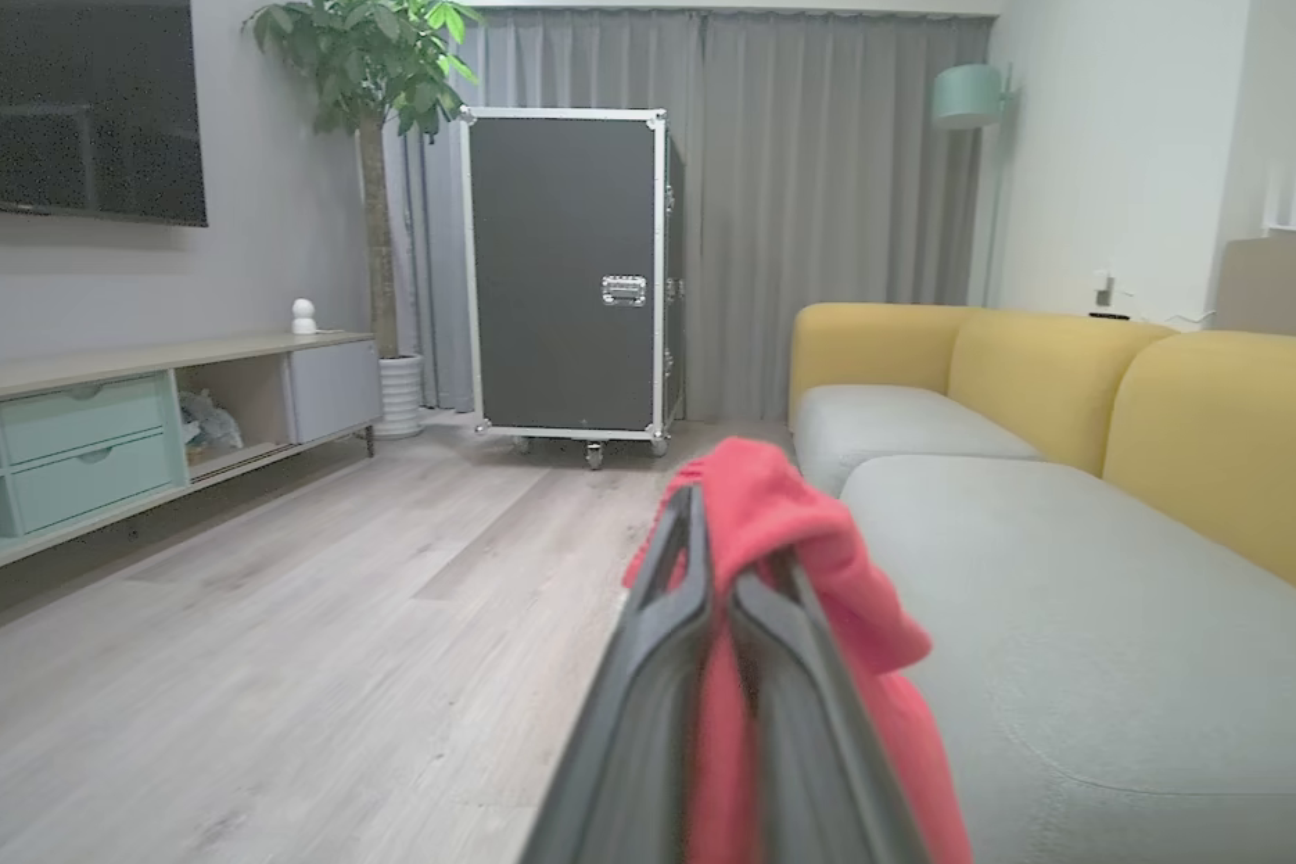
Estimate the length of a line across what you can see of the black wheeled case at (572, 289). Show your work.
Physical size ≈ 115.6 cm
Edge pixels: (567, 108), (578, 441)
Size in pixels = sqrt((578 - 567)^2 + (441 - 108)^2) = 333 px
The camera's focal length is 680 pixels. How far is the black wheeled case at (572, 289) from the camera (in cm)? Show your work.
Depth = focal length * physical size / size in pixels = 680 * 115.6 / 333 = 236.1 cm
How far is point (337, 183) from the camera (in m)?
2.86
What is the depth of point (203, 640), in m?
1.33
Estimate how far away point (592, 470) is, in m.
2.57
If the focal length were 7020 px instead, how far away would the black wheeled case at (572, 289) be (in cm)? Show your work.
Depth = focal length * physical size / size in pixels = 7020 * 115.6 / 333 = 2437.0 cm
